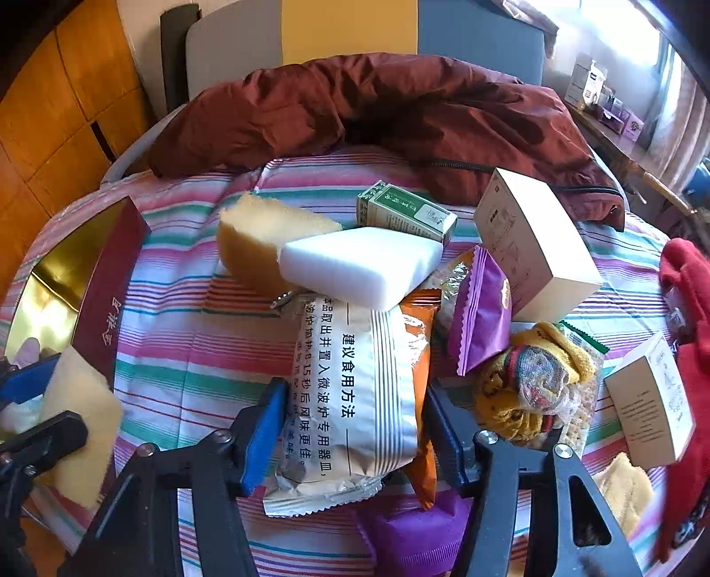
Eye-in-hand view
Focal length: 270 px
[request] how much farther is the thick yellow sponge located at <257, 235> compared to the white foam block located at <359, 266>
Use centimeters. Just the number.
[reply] 3.7
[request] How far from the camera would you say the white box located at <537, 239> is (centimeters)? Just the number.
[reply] 11.9
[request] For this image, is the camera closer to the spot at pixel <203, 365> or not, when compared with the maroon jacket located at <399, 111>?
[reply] yep
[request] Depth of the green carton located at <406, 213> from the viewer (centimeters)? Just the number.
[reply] 18.3
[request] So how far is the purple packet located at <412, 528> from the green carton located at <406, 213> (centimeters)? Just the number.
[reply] 19.2
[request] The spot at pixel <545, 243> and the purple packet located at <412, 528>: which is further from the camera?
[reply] spot at pixel <545, 243>
